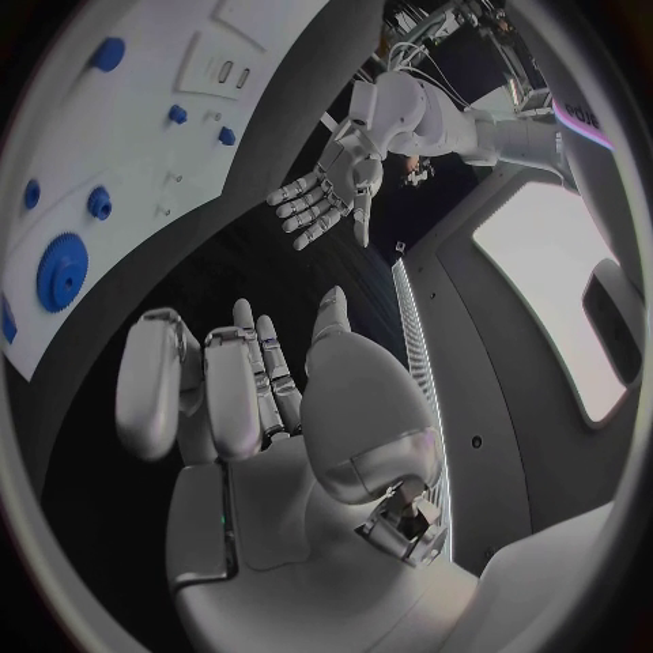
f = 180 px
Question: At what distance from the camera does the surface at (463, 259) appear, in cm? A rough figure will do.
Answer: 203 centimetres

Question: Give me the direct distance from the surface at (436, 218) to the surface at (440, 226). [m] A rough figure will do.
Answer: 0.16 metres

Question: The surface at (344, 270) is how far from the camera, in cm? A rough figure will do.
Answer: 156 centimetres

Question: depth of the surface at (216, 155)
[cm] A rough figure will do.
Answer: 19 centimetres

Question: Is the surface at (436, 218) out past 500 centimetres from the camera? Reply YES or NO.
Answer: NO

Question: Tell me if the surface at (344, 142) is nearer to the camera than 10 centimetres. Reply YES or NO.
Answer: NO

